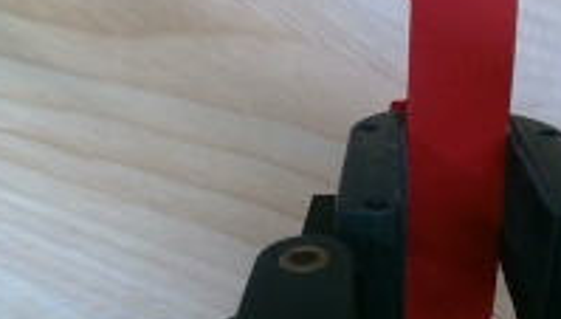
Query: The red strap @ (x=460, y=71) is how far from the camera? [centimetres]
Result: 8.9 cm
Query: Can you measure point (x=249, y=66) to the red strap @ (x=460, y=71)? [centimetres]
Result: 8.4 cm
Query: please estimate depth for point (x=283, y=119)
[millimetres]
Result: 163 mm
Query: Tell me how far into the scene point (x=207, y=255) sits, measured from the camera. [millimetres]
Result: 163 mm
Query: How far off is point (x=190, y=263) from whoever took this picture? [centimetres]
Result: 16.3 cm
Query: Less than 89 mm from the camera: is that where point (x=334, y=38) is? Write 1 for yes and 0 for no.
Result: 0
